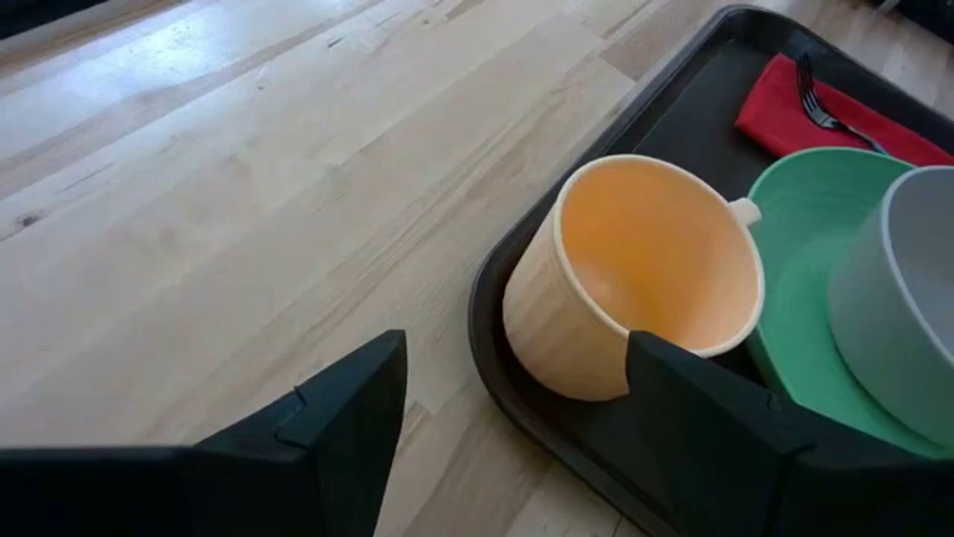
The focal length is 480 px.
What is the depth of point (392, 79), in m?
0.32
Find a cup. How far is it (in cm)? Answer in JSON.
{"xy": [892, 276], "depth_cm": 22.6}
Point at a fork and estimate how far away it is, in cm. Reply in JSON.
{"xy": [816, 112], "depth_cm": 38.7}
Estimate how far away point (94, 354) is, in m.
0.20
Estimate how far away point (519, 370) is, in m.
0.23
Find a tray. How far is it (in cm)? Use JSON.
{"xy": [693, 97], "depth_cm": 37.4}
